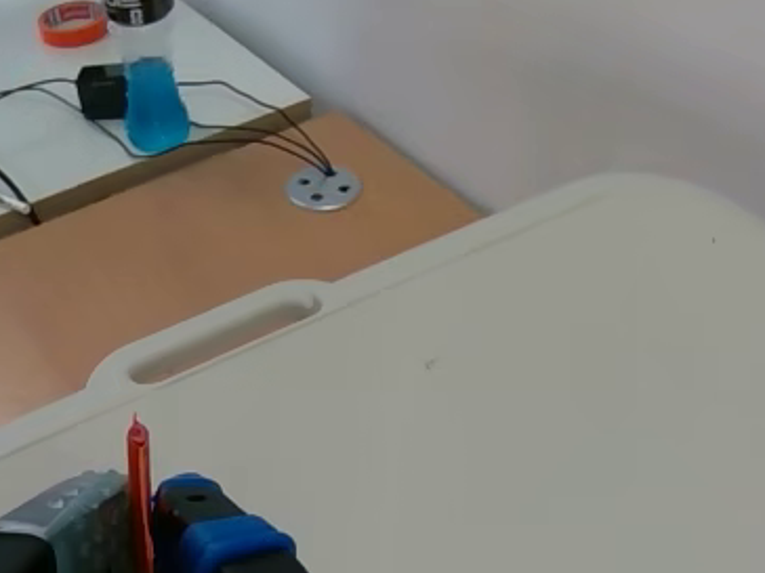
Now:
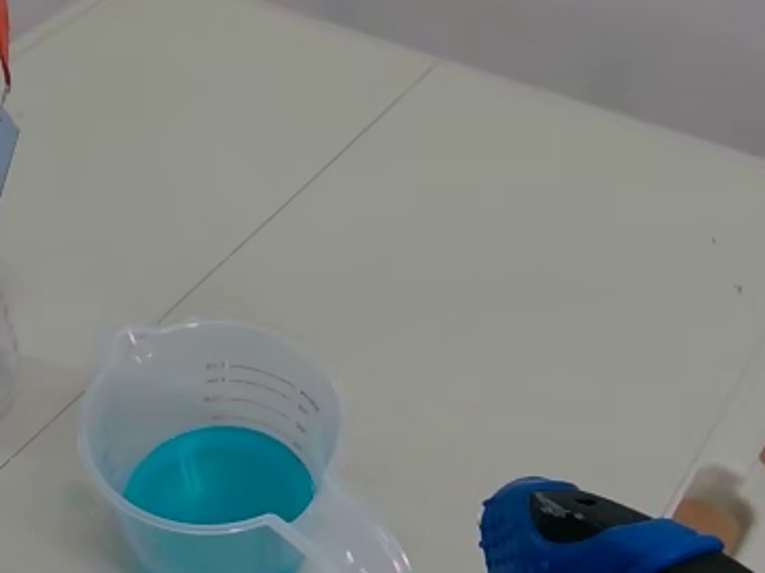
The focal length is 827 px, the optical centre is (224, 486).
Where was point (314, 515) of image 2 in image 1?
out of view
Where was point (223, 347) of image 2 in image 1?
out of view
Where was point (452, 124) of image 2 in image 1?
out of view
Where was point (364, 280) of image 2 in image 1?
out of view
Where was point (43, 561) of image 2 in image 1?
out of view
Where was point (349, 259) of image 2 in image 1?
out of view
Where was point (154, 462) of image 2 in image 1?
out of view
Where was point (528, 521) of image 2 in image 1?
on the gripper
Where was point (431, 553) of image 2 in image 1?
out of view
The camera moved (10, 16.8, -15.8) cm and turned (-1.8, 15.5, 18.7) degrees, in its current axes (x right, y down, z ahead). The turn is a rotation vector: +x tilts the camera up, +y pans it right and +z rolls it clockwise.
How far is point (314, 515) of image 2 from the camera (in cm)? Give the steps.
Same point in image 1: out of view, so can't triangulate
Estimated depth: about 27.1 cm
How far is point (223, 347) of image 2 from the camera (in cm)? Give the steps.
Same point in image 1: out of view, so can't triangulate
Estimated depth: about 30.7 cm
